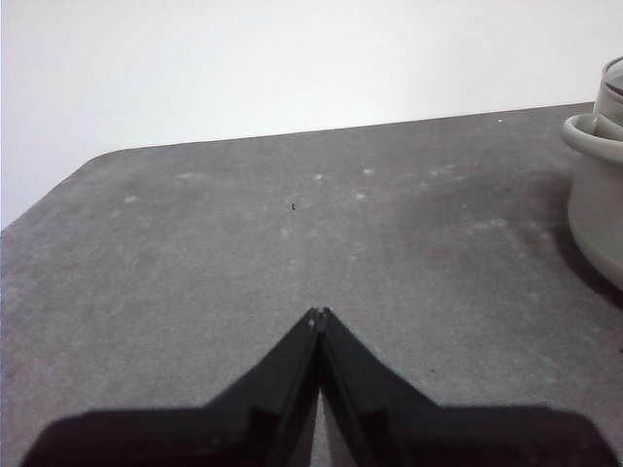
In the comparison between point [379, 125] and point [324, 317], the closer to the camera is point [324, 317].
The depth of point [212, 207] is 515 mm.
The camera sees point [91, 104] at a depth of 717 mm.
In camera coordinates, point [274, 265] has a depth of 397 mm.
